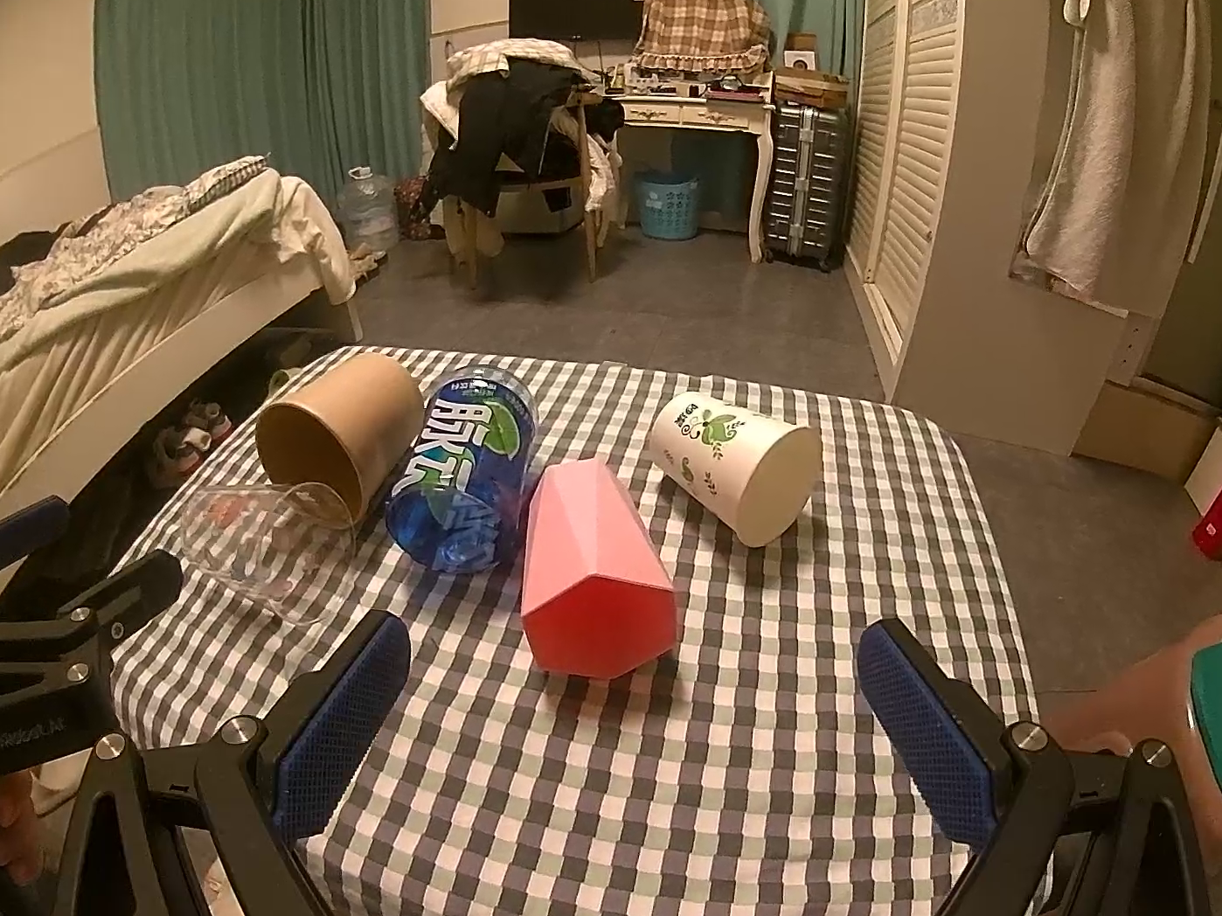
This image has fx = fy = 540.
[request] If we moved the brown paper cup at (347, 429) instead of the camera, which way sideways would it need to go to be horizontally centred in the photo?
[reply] Right.
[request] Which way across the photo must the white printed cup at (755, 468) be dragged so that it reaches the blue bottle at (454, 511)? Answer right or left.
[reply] Left.
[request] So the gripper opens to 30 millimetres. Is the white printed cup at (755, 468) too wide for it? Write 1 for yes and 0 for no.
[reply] 1
